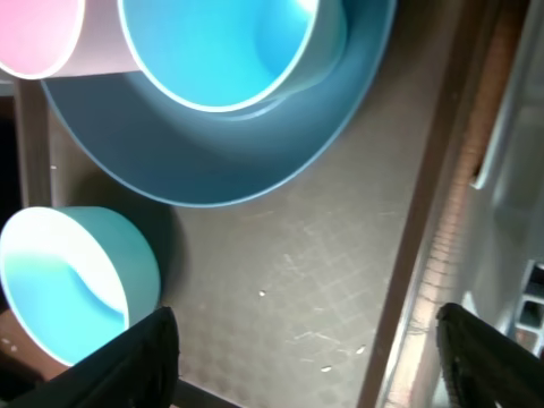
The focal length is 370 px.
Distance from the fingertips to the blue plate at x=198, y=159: 15.1 cm.
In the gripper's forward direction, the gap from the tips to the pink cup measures 10.9 cm.
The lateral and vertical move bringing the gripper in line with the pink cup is 11.6 cm left and 7.0 cm up.
